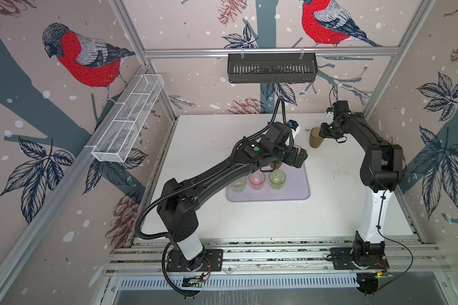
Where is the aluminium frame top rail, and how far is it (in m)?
(149, 52), 0.935 m
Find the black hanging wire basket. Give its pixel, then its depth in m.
(301, 67), 0.952 m
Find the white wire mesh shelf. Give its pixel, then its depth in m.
(117, 140), 0.724 m
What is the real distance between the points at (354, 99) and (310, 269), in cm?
91.6
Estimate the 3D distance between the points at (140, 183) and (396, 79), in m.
1.357
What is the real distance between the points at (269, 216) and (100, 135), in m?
0.691
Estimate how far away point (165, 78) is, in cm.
106.3
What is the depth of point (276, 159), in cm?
63.6
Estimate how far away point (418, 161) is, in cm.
84.4
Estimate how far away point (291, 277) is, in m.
0.714
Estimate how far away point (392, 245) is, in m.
0.651
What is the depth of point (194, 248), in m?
0.604
